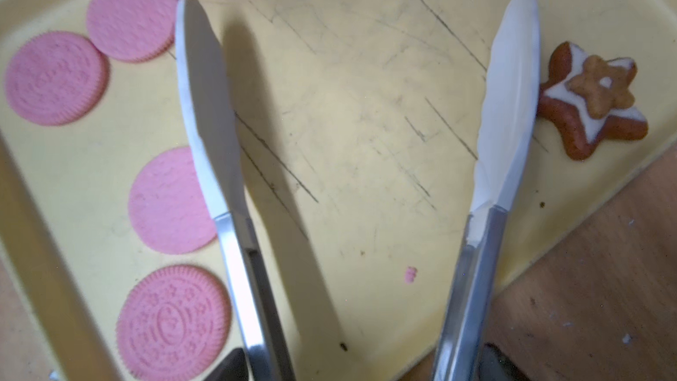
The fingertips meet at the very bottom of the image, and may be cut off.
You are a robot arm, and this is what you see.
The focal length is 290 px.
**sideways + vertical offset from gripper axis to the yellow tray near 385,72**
Adjust 1.2 centimeters to the right and 7.5 centimeters up.

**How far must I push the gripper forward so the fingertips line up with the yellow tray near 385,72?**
8.4 centimeters from the fingertips.

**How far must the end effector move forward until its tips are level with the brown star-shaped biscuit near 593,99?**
It's 6.2 centimeters.

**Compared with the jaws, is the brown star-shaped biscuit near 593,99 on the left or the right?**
Right, I think.

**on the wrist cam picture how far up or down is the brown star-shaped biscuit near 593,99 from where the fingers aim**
6.7 centimeters up in the wrist view.

